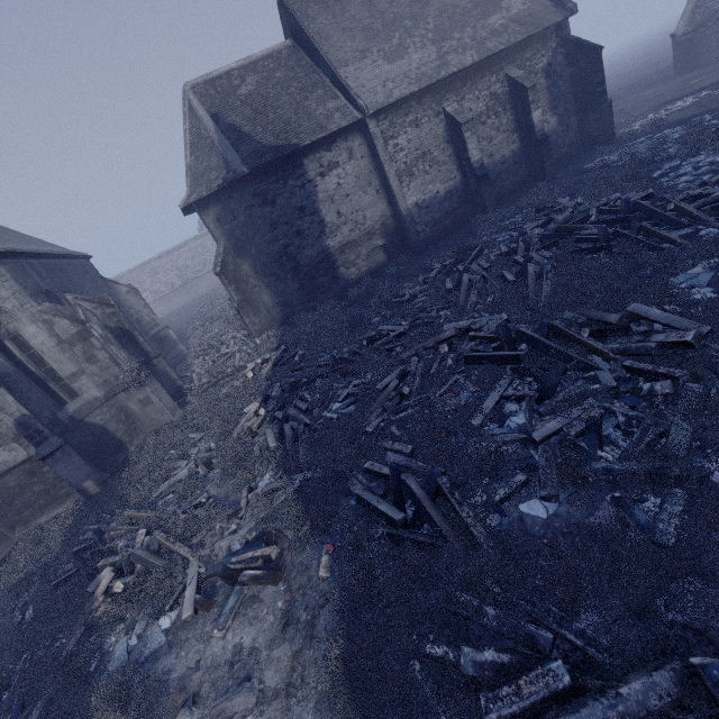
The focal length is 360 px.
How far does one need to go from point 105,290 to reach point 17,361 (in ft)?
30.6

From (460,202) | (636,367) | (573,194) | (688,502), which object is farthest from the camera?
(460,202)

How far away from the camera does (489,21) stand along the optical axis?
18.4m

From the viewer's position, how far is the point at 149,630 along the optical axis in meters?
6.18

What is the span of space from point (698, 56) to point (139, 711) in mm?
48801

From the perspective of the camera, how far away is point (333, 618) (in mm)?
4965

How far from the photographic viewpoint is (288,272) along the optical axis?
17.9 meters

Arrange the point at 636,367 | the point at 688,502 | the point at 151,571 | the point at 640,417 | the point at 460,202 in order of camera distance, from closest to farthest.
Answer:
the point at 688,502 < the point at 640,417 < the point at 636,367 < the point at 151,571 < the point at 460,202

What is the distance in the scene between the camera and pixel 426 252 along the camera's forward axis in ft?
63.6

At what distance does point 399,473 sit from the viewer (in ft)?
19.7

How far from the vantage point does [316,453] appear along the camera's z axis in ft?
26.3

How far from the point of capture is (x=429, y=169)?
60.2ft

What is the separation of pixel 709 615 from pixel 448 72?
21.2 meters

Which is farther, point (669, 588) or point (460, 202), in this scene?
point (460, 202)

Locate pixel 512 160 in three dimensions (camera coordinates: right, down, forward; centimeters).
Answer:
(858, -1115, 2011)

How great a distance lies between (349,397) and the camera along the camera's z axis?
32.4 feet

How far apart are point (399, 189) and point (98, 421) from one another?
1628cm

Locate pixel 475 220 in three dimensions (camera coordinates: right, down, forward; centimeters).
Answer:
(652, -778, 2016)

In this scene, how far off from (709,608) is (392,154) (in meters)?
18.8

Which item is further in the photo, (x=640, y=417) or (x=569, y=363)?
(x=569, y=363)

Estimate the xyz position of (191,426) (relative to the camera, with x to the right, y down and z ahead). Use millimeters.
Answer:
(-6015, 2394, 12875)

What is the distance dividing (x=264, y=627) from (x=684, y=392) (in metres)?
7.07
